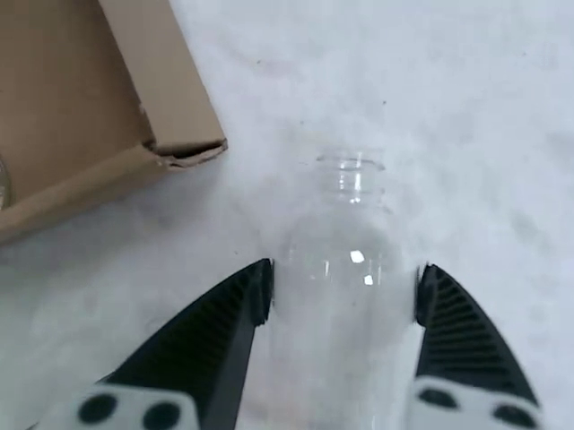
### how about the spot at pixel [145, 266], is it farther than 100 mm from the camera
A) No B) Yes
B

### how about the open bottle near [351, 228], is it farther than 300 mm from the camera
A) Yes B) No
B

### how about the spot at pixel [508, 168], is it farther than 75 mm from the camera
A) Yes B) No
A

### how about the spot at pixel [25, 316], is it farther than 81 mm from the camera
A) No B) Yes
B

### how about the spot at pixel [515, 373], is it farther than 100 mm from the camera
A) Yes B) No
B

